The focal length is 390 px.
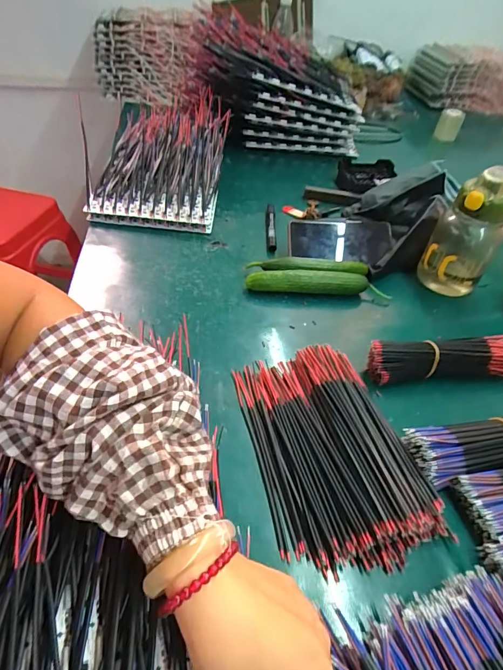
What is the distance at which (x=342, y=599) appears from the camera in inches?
11.55

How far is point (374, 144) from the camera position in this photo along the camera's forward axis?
3.393 feet

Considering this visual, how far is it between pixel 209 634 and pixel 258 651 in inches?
1.06

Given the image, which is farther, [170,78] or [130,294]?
[170,78]

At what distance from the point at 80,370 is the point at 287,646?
0.198 m

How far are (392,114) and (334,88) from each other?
0.352 m

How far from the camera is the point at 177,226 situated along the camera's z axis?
621 millimetres

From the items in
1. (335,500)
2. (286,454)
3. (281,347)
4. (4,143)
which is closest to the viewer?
(335,500)

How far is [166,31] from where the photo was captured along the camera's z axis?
95.1 centimetres

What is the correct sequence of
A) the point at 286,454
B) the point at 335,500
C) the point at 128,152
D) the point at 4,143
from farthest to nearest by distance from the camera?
the point at 4,143, the point at 128,152, the point at 286,454, the point at 335,500

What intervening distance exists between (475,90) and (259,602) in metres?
1.593

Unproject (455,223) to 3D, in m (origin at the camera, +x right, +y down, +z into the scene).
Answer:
(0.281, -0.154, 0.534)

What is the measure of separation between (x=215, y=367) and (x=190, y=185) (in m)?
0.398

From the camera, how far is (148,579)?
21.8 centimetres

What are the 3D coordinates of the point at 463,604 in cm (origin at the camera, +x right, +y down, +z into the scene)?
(14.9, 18.9, 27.2)

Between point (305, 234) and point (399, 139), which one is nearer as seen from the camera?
point (305, 234)

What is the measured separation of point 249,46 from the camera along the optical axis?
0.779 m

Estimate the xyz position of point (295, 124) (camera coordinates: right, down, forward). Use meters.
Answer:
(0.098, -0.470, 0.864)

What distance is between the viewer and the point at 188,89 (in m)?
0.875

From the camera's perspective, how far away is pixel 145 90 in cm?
100.2

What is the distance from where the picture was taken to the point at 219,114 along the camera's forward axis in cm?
82.9

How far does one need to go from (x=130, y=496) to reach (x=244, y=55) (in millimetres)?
860

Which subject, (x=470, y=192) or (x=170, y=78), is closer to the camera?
(x=470, y=192)
